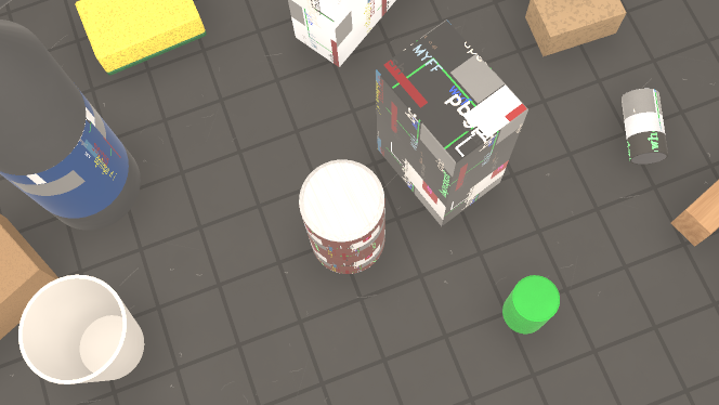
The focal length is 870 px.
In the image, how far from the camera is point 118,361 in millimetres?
677

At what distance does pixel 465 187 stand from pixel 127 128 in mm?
330

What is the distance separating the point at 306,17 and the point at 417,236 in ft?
0.723

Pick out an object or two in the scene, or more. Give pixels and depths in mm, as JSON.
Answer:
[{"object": "sponge", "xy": [140, 18], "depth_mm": 812}, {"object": "can", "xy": [343, 216], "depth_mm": 663}, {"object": "cylinder", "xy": [531, 304], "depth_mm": 695}]

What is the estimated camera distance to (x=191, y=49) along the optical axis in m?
0.844

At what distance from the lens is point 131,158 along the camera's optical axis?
2.586 ft

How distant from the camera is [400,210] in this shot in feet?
2.591

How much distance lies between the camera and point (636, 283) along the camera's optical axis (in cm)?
76.4

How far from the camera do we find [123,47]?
805 millimetres

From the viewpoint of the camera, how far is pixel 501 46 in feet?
2.740

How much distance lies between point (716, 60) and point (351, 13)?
1.146ft

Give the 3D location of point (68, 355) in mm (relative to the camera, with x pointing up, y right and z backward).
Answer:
(-129, -244, -733)

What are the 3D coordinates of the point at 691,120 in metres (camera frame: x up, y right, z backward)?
(0.075, 0.306, -0.807)

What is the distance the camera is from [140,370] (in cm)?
75.4
